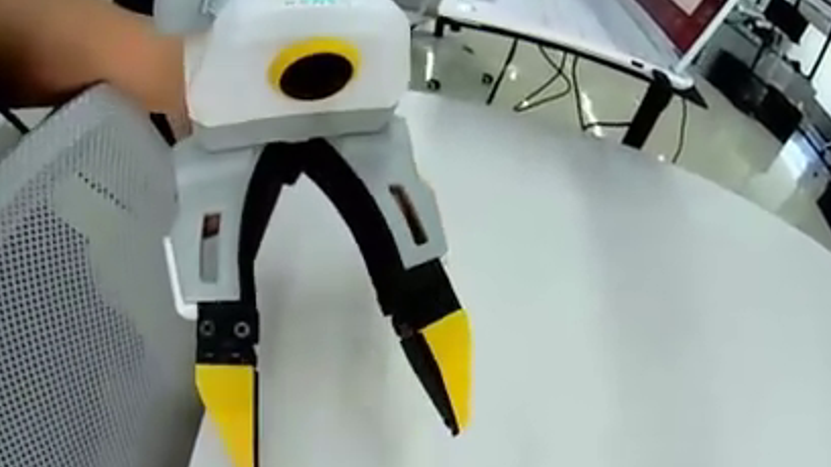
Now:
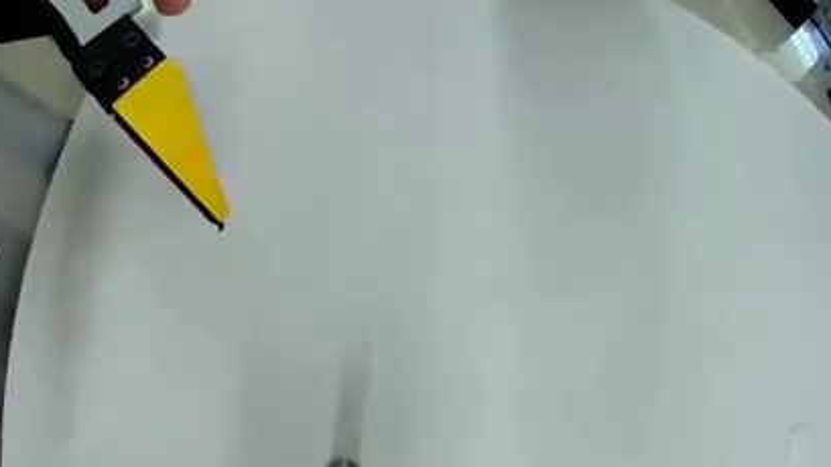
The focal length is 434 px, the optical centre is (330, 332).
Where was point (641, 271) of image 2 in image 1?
[687, 404]
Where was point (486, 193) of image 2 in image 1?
[590, 358]
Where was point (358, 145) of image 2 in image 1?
[505, 320]
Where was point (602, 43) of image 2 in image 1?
[650, 228]
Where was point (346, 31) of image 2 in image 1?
[482, 223]
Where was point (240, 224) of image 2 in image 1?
hidden
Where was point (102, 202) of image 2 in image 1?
[300, 340]
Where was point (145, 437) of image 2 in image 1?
out of view
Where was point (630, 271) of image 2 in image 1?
[680, 405]
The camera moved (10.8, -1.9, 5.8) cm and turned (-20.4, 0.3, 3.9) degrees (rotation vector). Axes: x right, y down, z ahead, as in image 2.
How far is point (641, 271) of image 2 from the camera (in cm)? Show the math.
Same point in image 1: (687, 404)
Lens distortion: too large to triangulate
Depth: about 20.7 cm
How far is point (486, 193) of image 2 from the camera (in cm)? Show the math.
Same point in image 1: (590, 358)
Lens distortion: too large to triangulate
Depth: about 21.5 cm
